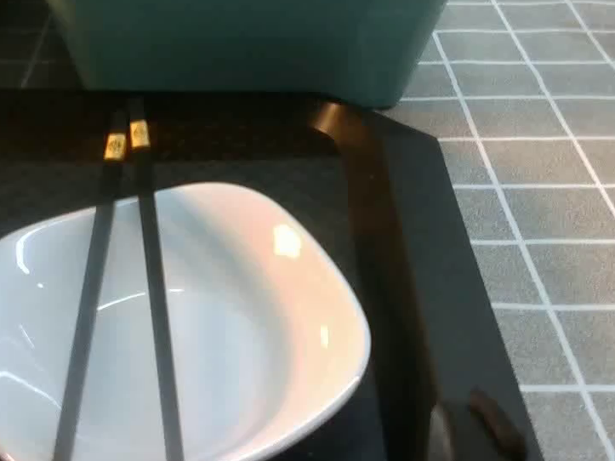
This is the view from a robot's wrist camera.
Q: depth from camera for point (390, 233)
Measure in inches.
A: about 11.9 inches
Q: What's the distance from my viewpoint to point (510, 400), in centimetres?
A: about 23.3 centimetres
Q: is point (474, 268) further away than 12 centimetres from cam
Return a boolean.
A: true
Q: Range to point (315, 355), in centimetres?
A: about 25.9 centimetres
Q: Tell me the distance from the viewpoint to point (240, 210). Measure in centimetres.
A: about 30.1 centimetres
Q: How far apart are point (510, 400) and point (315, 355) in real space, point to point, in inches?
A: about 2.5 inches
